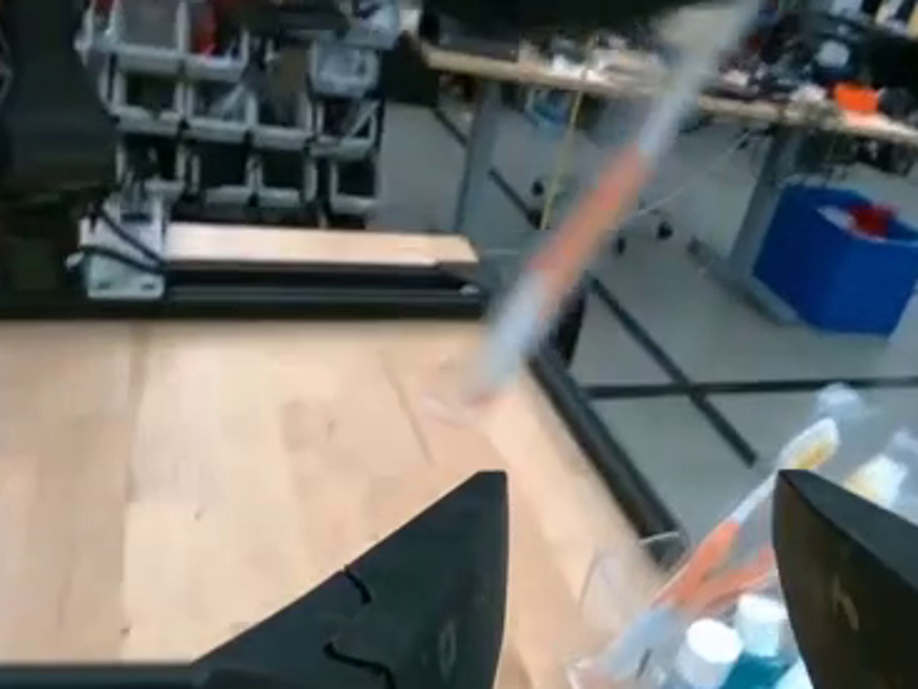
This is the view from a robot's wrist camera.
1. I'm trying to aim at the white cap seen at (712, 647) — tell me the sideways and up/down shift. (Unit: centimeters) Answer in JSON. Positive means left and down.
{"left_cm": -5.2, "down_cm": 17.3}
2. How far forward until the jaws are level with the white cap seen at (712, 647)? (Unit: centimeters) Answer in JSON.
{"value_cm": 17.7}
